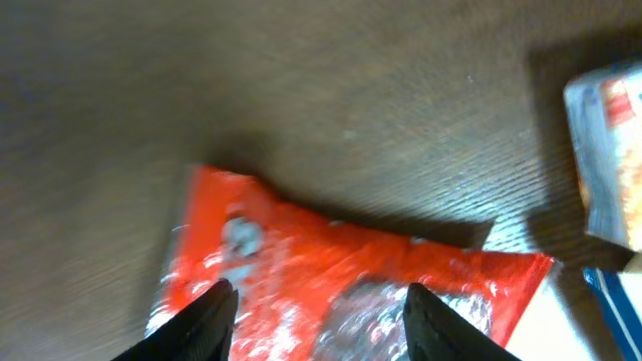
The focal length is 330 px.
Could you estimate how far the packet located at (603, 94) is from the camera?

127 mm

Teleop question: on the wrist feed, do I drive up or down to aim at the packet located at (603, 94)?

Up

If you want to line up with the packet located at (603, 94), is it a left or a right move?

Right

